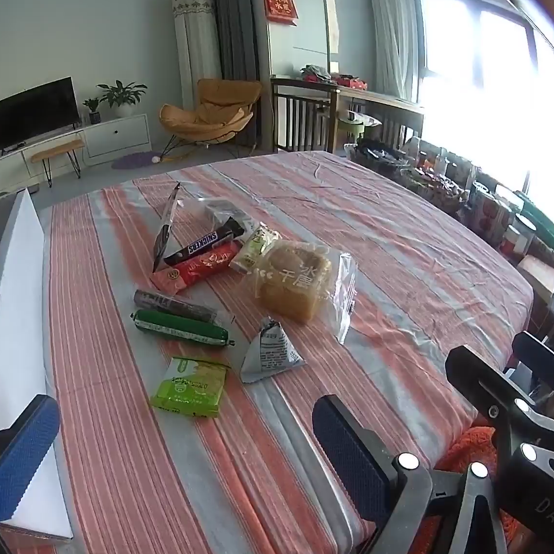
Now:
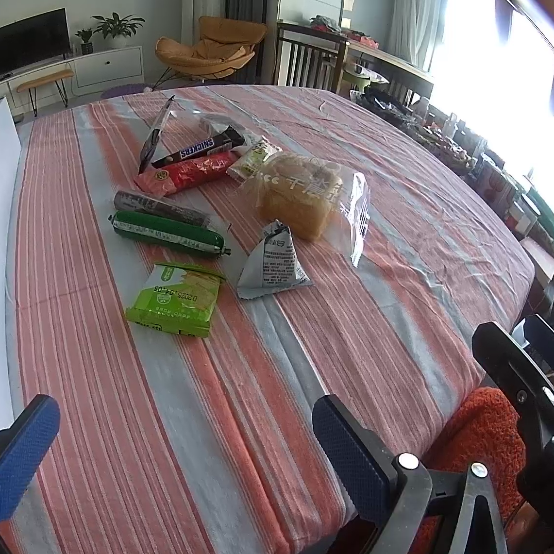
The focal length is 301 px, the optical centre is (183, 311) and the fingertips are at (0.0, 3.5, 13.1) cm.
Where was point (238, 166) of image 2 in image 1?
[239, 258]
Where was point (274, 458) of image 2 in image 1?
[273, 508]
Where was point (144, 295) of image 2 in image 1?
[164, 385]
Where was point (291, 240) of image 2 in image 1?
[282, 331]
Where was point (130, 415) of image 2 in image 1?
[156, 480]
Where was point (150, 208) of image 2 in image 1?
[165, 306]
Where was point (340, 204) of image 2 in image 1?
[325, 291]
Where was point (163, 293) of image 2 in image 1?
[180, 383]
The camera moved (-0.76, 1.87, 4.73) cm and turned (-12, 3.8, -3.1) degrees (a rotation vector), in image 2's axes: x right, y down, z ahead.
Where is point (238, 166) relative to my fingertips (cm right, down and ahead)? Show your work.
In image 1: (239, 258)
Lens distortion: too large to triangulate
Depth by eye ≈ 26.7 cm
Right of the camera ≈ 5.4 cm
Down from the camera ≈ -14.2 cm
From the fingertips = (right, down, depth) - fingertips = (5.4, -14.2, 26.7) - (0.0, 3.5, 13.1) = (5.4, -17.7, 13.6) cm
Between the fingers? no
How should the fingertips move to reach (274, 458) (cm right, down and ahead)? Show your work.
In image 1: (273, 508)
Lens distortion: too large to triangulate
Depth by eye ≈ 14.9 cm
Right of the camera ≈ 5.1 cm
Down from the camera ≈ 8.3 cm
From the fingertips = (right, down, depth) - fingertips = (5.1, 8.3, 14.9) - (0.0, 3.5, 13.1) = (5.1, 4.8, 1.8) cm
Between the fingers? no
